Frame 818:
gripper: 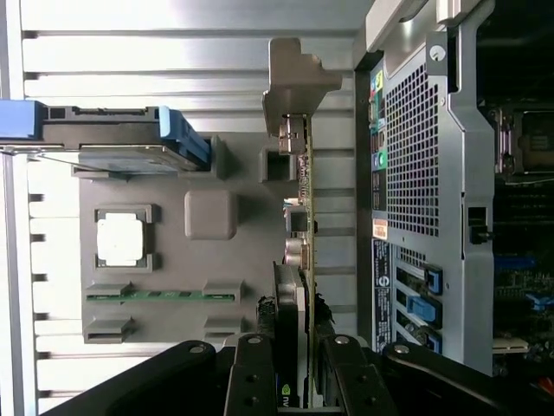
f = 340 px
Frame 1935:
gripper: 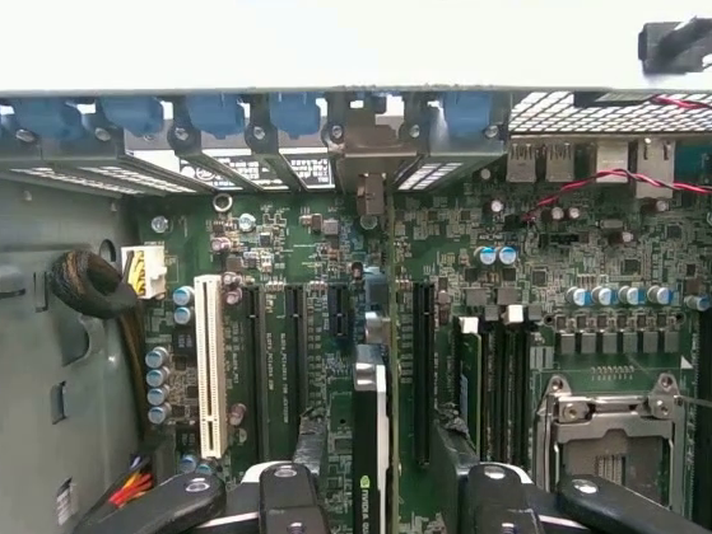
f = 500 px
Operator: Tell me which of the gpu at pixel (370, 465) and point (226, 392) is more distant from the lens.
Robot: That would be point (226, 392).
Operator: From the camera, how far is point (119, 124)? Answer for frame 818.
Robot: Depth: 18.4 centimetres.
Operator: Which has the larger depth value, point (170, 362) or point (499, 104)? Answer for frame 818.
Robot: Point (499, 104).
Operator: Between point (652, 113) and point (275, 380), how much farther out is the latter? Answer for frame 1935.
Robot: Around 7.0 centimetres deeper.
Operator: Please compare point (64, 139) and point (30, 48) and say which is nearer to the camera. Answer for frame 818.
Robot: Point (64, 139) is in front.
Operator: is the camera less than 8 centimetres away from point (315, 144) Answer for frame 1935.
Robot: no
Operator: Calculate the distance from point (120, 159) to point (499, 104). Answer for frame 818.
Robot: I'd say 34.1 centimetres.
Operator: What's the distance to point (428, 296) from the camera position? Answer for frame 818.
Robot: That's 21.5 centimetres.
